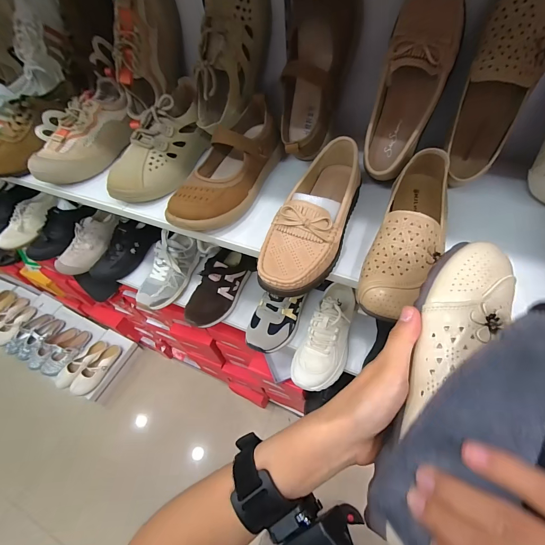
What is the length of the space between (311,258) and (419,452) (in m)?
0.210

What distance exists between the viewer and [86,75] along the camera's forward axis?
545 millimetres

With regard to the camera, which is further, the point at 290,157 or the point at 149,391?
the point at 149,391

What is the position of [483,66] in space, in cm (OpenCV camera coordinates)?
(24.3, -23.8, 34.2)

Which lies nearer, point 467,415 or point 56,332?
point 467,415

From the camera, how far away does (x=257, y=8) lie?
0.427 m

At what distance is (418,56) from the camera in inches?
13.87

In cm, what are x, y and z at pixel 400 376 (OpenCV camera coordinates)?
(8.8, 7.2, 20.5)

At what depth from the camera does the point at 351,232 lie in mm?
412

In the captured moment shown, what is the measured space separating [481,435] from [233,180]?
381 mm

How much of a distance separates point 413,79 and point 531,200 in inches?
9.11

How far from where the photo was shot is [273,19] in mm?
455

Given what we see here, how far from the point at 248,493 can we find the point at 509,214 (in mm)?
472

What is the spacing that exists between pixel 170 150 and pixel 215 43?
6.55 inches

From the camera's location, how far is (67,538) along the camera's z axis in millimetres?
1252

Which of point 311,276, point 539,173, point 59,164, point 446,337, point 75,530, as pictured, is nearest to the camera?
point 446,337

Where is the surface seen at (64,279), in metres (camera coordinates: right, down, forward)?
(-0.814, 0.028, 1.158)

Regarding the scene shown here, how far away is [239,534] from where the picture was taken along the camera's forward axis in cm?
23.1

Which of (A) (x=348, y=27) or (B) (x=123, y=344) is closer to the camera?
(A) (x=348, y=27)

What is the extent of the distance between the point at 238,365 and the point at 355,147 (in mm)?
893

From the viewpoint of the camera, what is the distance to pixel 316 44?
41.8 cm

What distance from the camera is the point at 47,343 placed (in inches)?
51.95

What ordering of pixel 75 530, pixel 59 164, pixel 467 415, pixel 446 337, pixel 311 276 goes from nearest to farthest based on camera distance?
pixel 467 415 → pixel 446 337 → pixel 311 276 → pixel 59 164 → pixel 75 530
